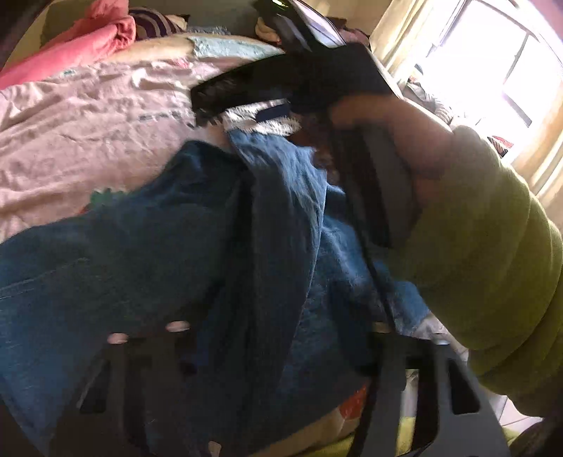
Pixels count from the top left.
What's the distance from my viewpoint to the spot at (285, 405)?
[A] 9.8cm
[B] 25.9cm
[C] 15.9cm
A
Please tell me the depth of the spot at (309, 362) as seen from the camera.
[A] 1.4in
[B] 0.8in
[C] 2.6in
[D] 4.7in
D
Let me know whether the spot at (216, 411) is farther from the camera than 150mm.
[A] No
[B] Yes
A
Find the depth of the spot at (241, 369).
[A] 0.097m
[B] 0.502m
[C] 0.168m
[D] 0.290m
A
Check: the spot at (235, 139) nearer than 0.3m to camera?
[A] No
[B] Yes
B
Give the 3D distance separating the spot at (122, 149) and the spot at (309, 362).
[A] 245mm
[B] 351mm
A
